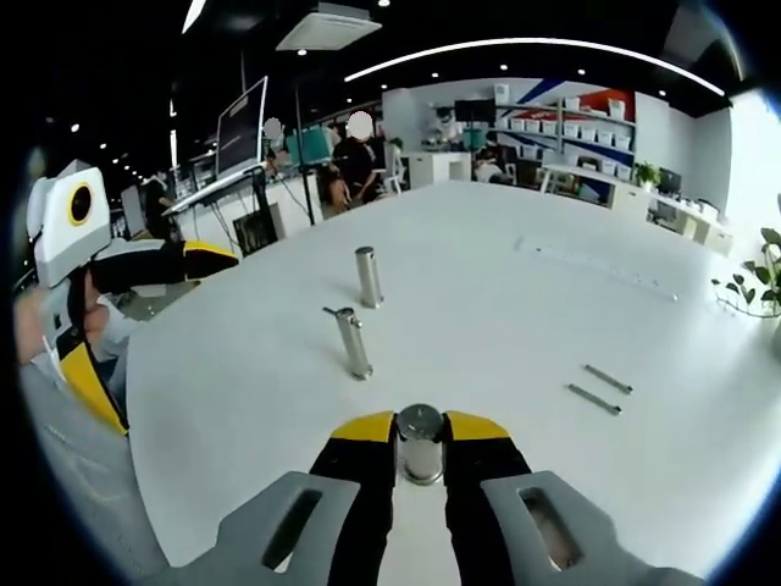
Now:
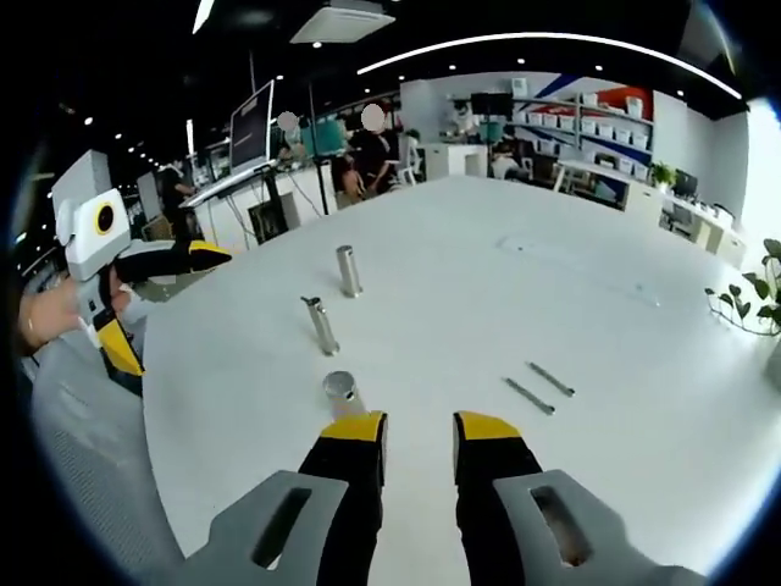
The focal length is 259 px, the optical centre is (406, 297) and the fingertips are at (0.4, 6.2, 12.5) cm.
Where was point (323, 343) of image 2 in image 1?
[354, 365]
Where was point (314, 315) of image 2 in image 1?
[345, 330]
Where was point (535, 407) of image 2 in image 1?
[601, 409]
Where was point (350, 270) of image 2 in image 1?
[371, 276]
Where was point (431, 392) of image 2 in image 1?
[486, 404]
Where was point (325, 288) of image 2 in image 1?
[342, 299]
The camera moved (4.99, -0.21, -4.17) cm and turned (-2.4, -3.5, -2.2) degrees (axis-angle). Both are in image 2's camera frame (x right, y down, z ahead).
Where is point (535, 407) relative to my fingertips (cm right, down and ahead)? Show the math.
In image 1: (601, 409)
Lens distortion: too large to triangulate
Depth by eye ≈ 17.9 cm
Right of the camera ≈ 10.5 cm
Down from the camera ≈ 9.0 cm
From the fingertips = (right, down, depth) − fingertips = (10.5, 9.0, 17.9) − (0.4, 6.2, 12.5) = (10.1, 2.8, 5.4) cm
Would the fingertips close on that exact spot? no
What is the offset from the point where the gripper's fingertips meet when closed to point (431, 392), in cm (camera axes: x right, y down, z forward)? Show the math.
In image 1: (486, 404)
Lens distortion: too large to triangulate
Depth by eye ≈ 20.4 cm
Right of the camera ≈ 2.0 cm
Down from the camera ≈ 7.9 cm
From the fingertips = (right, down, depth) − fingertips = (2.0, 7.9, 20.4) − (0.4, 6.2, 12.5) = (1.6, 1.7, 7.9) cm
Would the fingertips close on that exact spot? no
